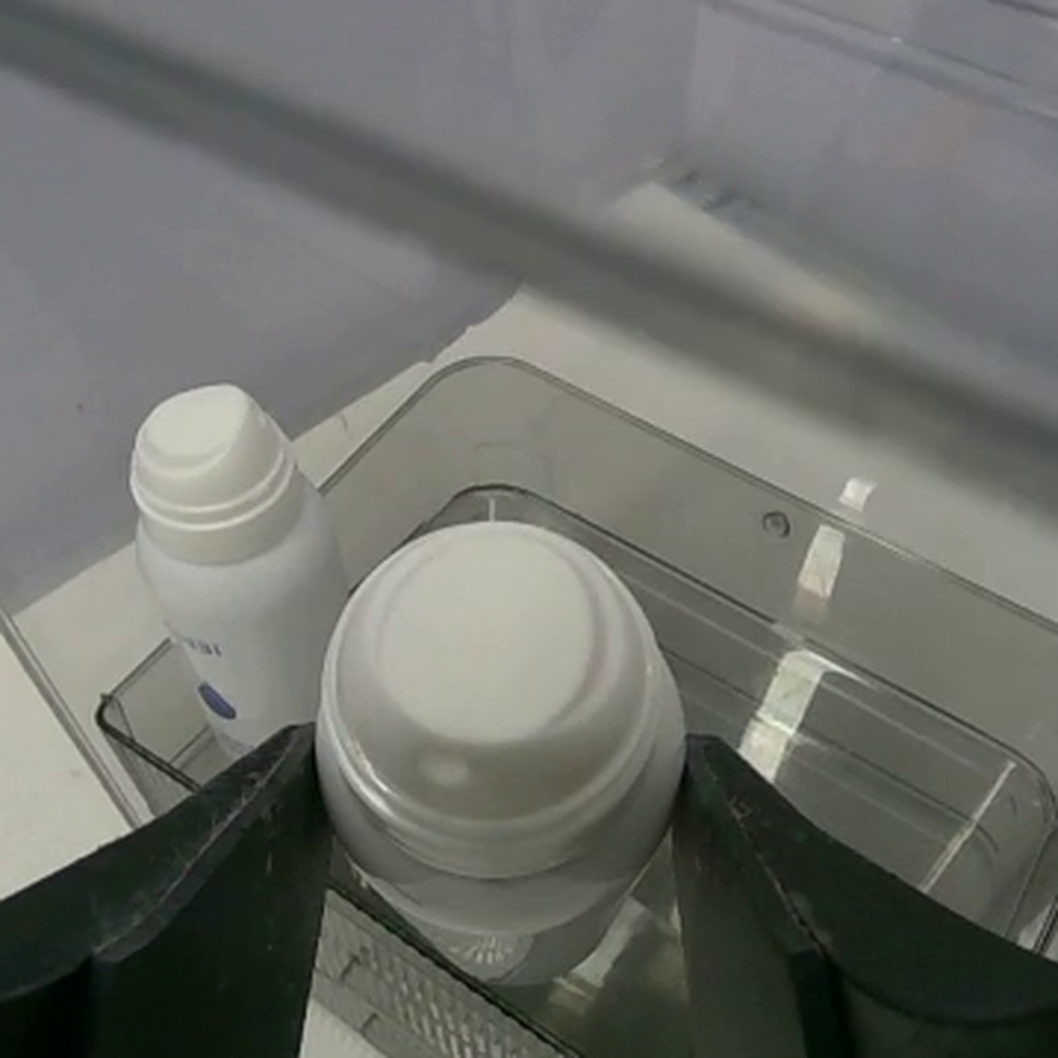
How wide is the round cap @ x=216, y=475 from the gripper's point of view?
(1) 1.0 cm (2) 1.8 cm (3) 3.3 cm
(3)
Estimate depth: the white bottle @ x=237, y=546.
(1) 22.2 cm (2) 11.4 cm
(1)
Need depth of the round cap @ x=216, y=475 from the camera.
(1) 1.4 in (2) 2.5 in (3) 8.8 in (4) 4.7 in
(3)
